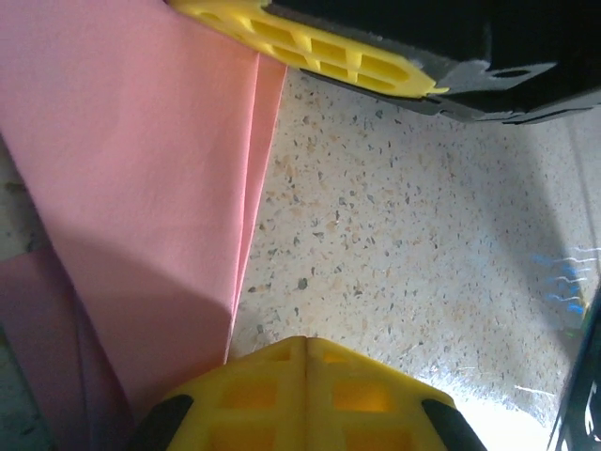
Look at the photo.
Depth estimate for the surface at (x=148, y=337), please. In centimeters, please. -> 7.5 centimeters
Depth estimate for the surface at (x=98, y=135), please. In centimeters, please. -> 7.1 centimeters
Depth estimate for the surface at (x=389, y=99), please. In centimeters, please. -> 9.2 centimeters
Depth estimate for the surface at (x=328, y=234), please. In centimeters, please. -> 11.2 centimeters
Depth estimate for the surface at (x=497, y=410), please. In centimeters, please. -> 18.8 centimeters
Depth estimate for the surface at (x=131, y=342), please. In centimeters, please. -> 7.3 centimeters
